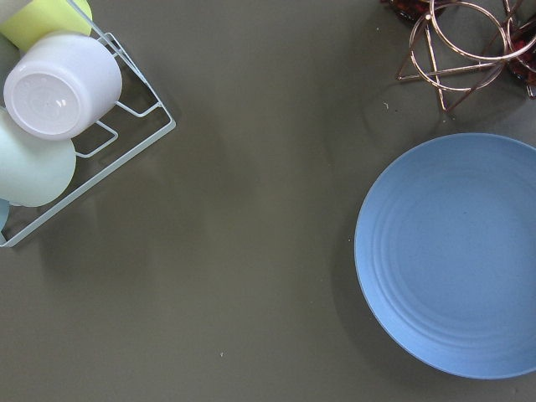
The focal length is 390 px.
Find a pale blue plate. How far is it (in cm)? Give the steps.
Location: (445, 232)
Endpoints: (445, 136), (445, 371)
Span in the image = 371 - 136 = 235 px
Real span ~ 22.1 cm
Distance from the camera = focal length * real span / span in the image = 390 * 22.1 / 235 = 36.7 cm
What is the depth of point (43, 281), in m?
0.42
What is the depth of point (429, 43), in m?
0.42
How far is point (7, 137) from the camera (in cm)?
27.9
